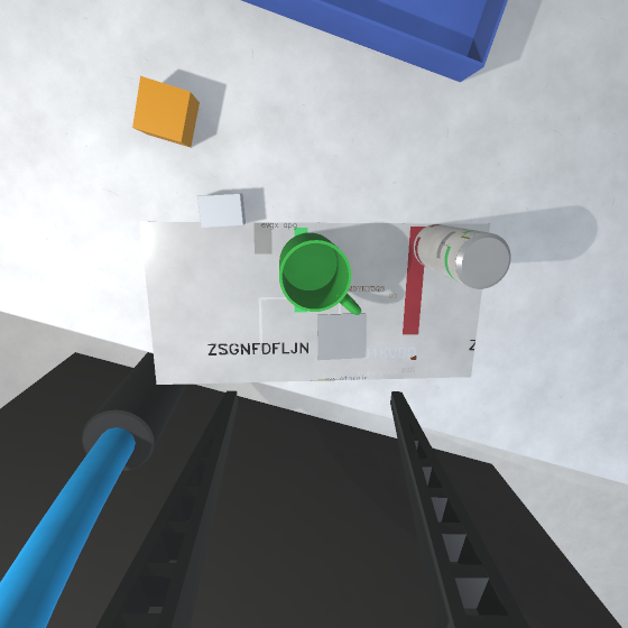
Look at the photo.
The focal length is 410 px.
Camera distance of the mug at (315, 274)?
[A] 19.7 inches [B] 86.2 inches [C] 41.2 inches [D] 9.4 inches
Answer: [A] 19.7 inches
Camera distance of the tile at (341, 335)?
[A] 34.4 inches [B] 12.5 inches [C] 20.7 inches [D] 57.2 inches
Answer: [C] 20.7 inches
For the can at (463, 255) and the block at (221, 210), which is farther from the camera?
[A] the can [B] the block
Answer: [B] the block
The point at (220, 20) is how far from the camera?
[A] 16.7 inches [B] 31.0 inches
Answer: [A] 16.7 inches
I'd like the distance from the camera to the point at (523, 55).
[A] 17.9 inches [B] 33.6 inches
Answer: [A] 17.9 inches
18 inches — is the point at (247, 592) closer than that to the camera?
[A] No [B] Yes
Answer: [A] No
